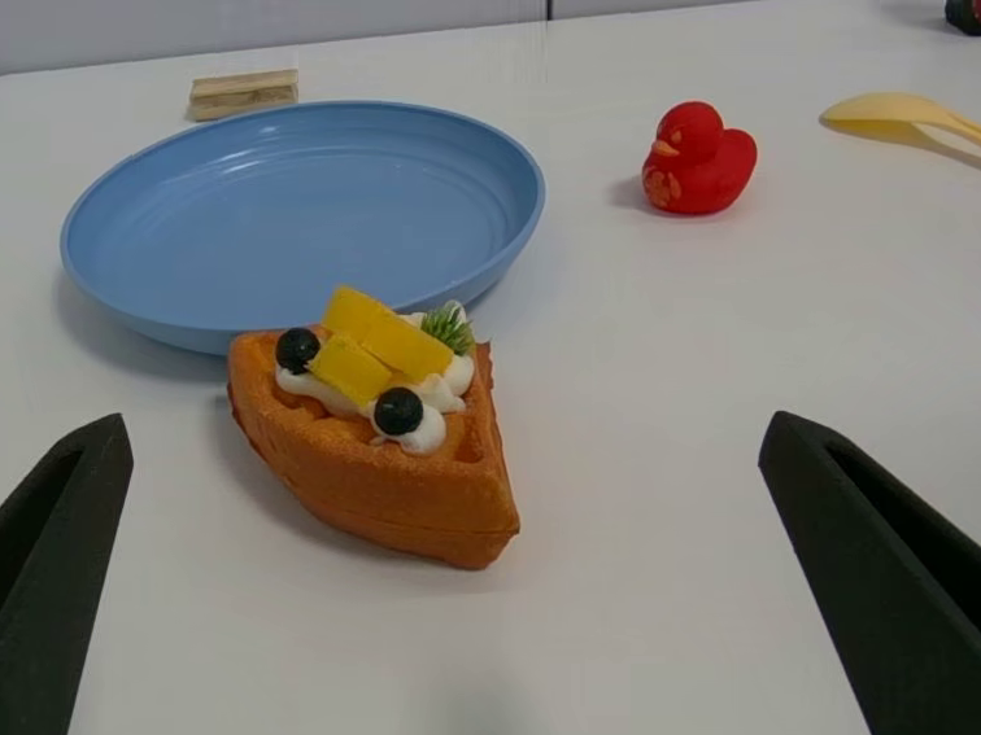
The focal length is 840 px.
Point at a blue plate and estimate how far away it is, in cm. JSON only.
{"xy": [292, 202], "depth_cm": 39.0}
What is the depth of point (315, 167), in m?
0.410
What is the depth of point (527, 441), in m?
0.269
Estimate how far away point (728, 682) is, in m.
0.199
